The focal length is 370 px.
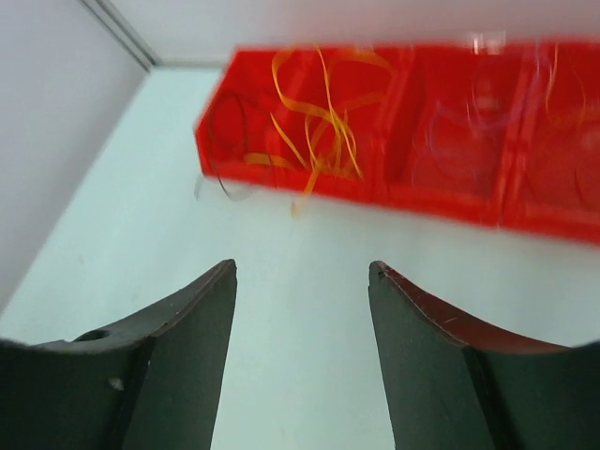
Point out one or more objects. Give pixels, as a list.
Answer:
- cables [320,141]

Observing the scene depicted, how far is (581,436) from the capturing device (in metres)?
0.040

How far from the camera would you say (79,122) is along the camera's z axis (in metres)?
0.659

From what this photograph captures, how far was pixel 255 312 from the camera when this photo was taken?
42.0cm

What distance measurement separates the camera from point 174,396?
8.0cm

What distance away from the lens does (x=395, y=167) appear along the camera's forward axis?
15.42 inches

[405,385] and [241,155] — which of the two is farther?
[241,155]

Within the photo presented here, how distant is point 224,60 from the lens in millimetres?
655

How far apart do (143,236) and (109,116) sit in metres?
0.320

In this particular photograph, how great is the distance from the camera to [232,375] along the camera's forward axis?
0.397 m

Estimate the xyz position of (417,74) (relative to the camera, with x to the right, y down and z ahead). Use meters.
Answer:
(0.124, -0.166, 0.397)

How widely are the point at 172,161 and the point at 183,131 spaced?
58mm

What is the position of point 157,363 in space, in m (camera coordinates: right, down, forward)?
(-0.029, 0.026, 0.071)

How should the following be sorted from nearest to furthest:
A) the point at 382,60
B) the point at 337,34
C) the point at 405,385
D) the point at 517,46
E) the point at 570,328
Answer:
the point at 405,385 < the point at 570,328 < the point at 517,46 < the point at 382,60 < the point at 337,34

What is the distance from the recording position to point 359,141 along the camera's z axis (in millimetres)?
458

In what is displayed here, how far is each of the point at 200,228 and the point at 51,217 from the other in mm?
349

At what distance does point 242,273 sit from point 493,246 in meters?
0.278

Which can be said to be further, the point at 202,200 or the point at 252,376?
the point at 202,200
